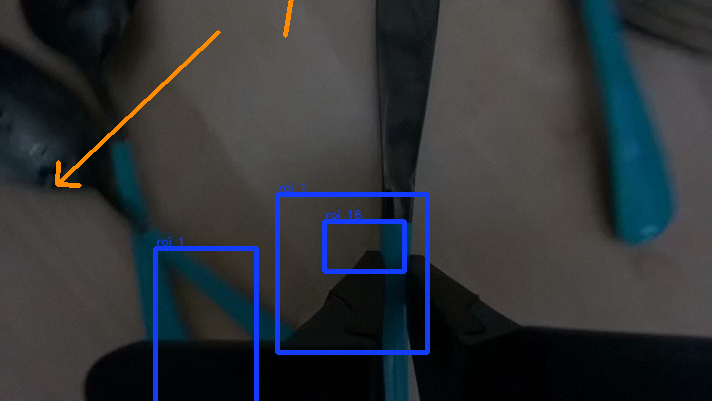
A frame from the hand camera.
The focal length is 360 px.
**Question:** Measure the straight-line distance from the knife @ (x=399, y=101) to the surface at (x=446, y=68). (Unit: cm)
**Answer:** about 2.2 centimetres

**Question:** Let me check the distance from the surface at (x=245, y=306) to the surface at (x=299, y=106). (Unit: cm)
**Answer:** about 6.6 centimetres

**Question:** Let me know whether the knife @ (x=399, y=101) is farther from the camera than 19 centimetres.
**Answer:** no

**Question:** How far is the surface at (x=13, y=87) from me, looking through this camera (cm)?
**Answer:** about 9.6 centimetres

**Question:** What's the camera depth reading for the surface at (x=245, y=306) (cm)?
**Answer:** about 11.4 centimetres

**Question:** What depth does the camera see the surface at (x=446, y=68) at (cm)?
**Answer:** about 11.4 centimetres

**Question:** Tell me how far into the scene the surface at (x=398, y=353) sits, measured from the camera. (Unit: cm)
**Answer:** about 9.9 centimetres

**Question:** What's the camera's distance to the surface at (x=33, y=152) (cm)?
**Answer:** about 9.8 centimetres

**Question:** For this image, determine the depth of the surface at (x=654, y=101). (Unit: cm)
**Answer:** about 11.6 centimetres

